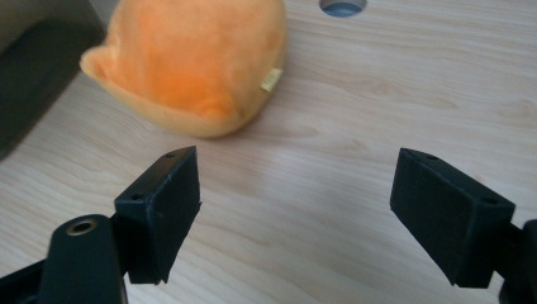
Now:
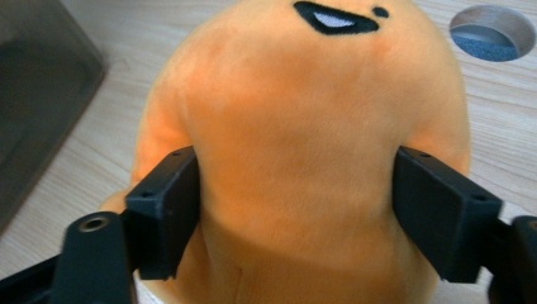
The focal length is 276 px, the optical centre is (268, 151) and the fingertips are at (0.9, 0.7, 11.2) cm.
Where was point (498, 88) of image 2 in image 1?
[339, 30]
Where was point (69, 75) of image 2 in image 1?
[80, 38]
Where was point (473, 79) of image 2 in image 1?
[326, 26]
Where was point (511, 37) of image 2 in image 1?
[360, 6]
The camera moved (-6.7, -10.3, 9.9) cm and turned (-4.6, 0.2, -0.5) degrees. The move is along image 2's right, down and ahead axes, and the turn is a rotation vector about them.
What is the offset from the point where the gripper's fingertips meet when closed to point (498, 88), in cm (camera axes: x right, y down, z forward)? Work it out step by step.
In image 1: (339, 30)
Lens distortion: small
Corrected for the turn = (339, 30) rotated by (4.6, -0.2, 0.5) degrees = (342, 3)
Disparity in x = 342 - 498 = -156 px
Pixels from centre = 342 - 268 = 74 px
Depth = (focal length · move right - pixels from centre · move ahead) / disparity = (276 · (-6.7) - 74 · 9.9) / (-156) = (-1849.2 - 732.6) / (-156) = -2581.8 / (-156) = 16.6 cm
Right of the camera ≈ 14.0 cm
Down from the camera ≈ -3.8 cm
Offset = (right, down, depth) - fingertips = (14.0, -3.8, 16.6) - (0.9, 0.7, 11.2) = (13.1, -4.5, 5.4) cm
Would the fingertips close on that exact spot? no
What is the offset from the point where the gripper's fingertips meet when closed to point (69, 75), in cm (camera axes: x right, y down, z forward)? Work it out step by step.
In image 1: (80, 38)
Lens distortion: small
Corrected for the turn = (80, 38) rotated by (4.6, -0.2, 0.5) degrees = (73, 9)
Disparity in y = 9 - 75 = -66 px
Pixels from centre = 9 - 151 = -142 px
Depth = (focal length · move down - pixels from centre · move ahead) / disparity = (276 · (-10.3) - (-142) · 9.9) / (-66) = (-2842.8 - (-1405.8)) / (-66) = -1437 / (-66) = 21.8 cm
Right of the camera ≈ -15.9 cm
Down from the camera ≈ -6.1 cm
Offset = (right, down, depth) - fingertips = (-15.9, -6.1, 21.8) - (0.9, 0.7, 11.2) = (-16.8, -6.8, 10.6) cm
Would the fingertips close on that exact spot? no
